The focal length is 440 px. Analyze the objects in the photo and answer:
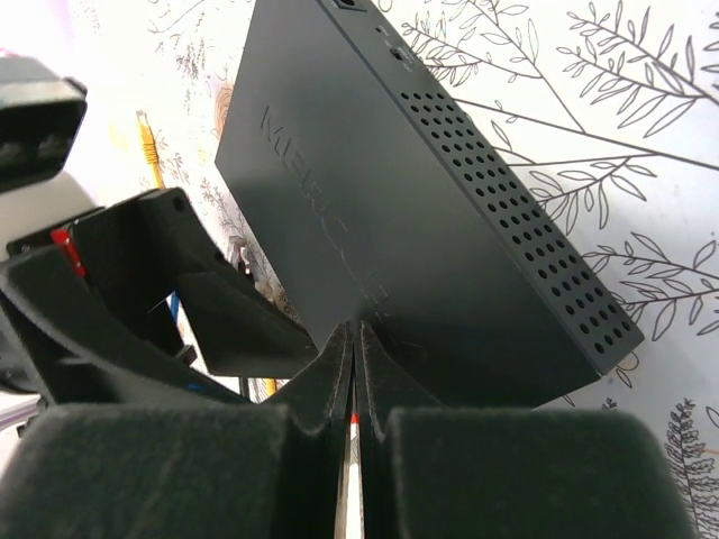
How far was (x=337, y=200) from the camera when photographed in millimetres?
146

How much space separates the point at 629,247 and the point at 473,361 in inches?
1.87

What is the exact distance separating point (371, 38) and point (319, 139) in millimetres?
34

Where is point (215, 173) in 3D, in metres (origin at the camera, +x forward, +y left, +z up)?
(0.274, 0.090, 0.063)

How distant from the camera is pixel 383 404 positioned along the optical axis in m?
0.080

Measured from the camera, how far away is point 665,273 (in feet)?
0.331

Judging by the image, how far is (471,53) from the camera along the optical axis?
4.87 inches

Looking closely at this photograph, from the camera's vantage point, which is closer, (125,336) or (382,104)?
(382,104)

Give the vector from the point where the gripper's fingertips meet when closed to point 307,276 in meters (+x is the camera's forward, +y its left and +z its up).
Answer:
(0.024, 0.019, 0.018)

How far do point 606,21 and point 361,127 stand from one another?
0.065 metres

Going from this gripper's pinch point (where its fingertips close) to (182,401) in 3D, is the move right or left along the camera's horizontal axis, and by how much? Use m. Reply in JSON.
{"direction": "left", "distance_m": 0.062}

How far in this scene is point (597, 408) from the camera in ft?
0.399

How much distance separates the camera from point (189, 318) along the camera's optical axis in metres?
0.221

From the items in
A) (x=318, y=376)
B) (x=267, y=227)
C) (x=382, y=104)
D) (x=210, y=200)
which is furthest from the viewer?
(x=210, y=200)

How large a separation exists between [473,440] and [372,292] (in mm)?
113

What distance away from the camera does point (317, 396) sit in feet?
0.277

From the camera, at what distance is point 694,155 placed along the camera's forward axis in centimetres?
9.1

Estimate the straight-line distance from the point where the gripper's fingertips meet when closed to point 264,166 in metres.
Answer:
0.076

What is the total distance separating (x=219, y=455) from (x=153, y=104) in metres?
0.360

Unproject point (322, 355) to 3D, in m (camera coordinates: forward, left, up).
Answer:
(0.111, 0.009, -0.020)

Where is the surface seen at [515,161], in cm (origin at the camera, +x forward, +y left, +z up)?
(12.2, -4.3, 3.2)

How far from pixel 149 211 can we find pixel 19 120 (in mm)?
62

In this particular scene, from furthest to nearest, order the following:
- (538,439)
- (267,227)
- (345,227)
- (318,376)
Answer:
(267,227) > (345,227) > (318,376) > (538,439)

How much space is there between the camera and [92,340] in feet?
0.482

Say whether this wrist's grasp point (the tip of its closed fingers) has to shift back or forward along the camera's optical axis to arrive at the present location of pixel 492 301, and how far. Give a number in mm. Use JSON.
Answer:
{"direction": "back", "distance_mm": 39}

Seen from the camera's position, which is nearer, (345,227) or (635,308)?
(635,308)

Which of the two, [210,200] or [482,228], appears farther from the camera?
[210,200]
